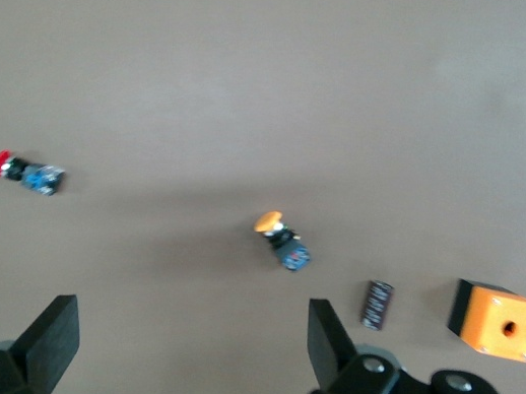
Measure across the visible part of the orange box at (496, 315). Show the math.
Real size ≈ 8.9 cm
Opposite edges: (486, 354), (504, 289)
Size in pixels = √((504 - 486)² + (354 - 289)²) = 67 px
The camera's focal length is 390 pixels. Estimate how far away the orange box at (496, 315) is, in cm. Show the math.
Depth = focal length · real size / size in pixels = 390 · 8.9 / 67 = 51.8 cm
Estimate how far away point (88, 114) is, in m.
0.518
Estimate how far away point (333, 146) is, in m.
0.537
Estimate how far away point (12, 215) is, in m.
0.523
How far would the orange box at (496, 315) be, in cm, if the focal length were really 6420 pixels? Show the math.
Depth = focal length · real size / size in pixels = 6420 · 8.9 / 67 = 852.8 cm
